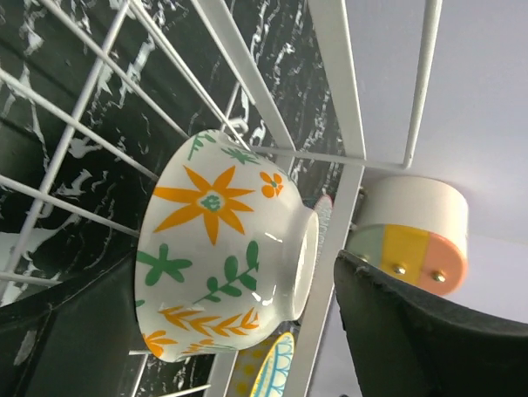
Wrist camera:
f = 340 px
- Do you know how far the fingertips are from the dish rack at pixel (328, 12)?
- Approx. 4.0 inches.
